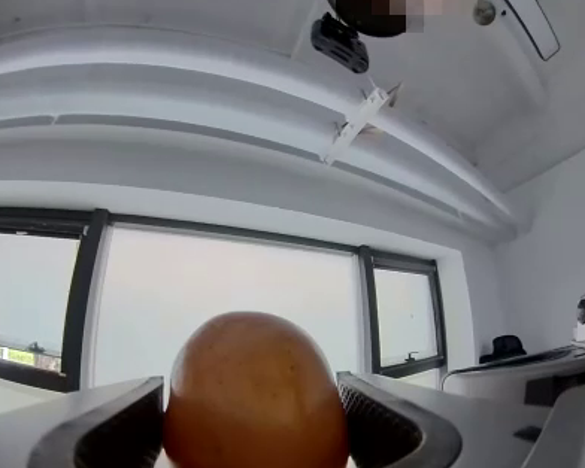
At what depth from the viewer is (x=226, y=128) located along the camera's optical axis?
85.2 cm

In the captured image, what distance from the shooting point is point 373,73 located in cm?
81.4

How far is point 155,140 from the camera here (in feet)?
2.897

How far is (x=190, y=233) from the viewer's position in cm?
113.8

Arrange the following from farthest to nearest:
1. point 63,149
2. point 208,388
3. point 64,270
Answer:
1. point 64,270
2. point 63,149
3. point 208,388

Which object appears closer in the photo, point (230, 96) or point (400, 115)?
point (230, 96)

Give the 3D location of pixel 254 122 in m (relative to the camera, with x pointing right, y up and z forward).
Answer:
(-0.137, 0.439, 0.847)

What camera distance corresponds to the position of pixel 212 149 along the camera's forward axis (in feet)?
3.264

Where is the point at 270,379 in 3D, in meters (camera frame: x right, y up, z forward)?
(-0.006, -0.049, 0.066)

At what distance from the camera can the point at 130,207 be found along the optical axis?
93.0cm

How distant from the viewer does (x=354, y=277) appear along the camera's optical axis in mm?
1544

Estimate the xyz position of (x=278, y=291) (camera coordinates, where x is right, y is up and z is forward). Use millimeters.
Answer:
(-78, -331, 1267)

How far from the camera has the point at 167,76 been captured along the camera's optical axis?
26.23 inches

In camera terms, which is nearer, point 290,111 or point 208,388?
point 208,388

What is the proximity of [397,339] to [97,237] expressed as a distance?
197.2 cm

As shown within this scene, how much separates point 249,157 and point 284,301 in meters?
0.806

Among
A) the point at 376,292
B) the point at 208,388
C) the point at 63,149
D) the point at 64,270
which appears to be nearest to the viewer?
the point at 208,388

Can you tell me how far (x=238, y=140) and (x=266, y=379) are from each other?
3.428 ft

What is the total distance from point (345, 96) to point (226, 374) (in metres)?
0.932

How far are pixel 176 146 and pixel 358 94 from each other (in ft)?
2.604

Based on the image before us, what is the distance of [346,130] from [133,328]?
4.303ft

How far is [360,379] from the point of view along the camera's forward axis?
0.320 feet

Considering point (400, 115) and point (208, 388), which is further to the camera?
point (400, 115)
